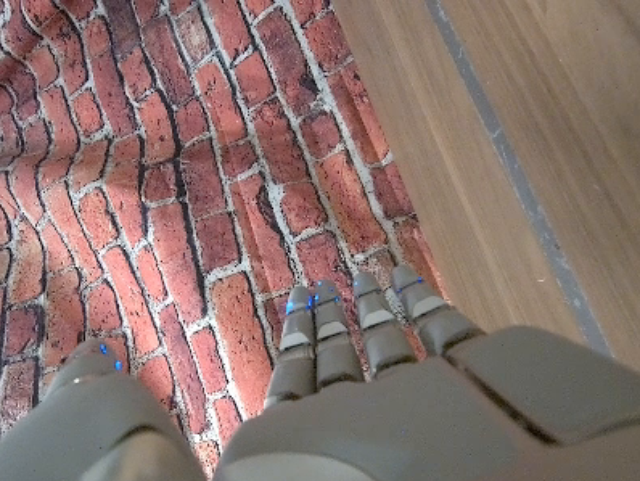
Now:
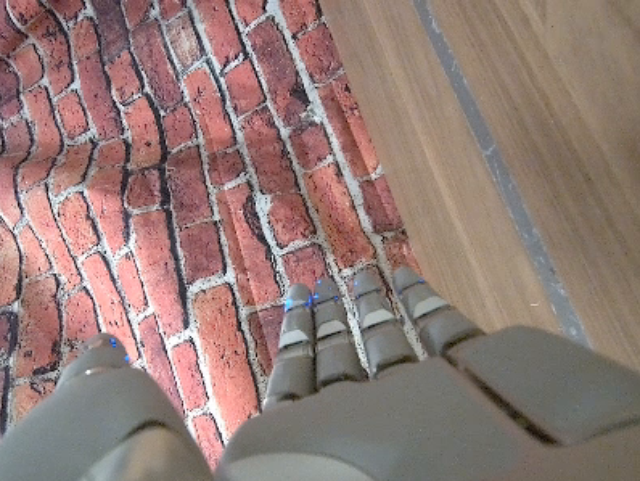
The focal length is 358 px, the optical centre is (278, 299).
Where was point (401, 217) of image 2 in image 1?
[411, 203]
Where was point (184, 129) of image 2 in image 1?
[196, 123]
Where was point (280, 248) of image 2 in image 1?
[293, 236]
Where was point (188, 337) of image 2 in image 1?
[207, 324]
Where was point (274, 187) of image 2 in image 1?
[285, 177]
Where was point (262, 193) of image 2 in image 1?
[275, 183]
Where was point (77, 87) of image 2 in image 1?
[92, 85]
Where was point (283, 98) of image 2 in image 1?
[293, 89]
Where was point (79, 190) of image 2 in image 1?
[98, 186]
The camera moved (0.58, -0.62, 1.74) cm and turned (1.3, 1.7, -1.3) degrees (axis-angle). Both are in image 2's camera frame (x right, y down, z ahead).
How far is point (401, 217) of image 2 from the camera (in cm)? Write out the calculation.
Same point in image 1: (411, 203)
Lens distortion: small, but non-square pixels can throw off triangulation
Estimated depth ≈ 50.5 cm
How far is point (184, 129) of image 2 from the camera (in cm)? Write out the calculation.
Same point in image 1: (196, 123)
Lens distortion: small, but non-square pixels can throw off triangulation
Estimated depth ≈ 66.5 cm
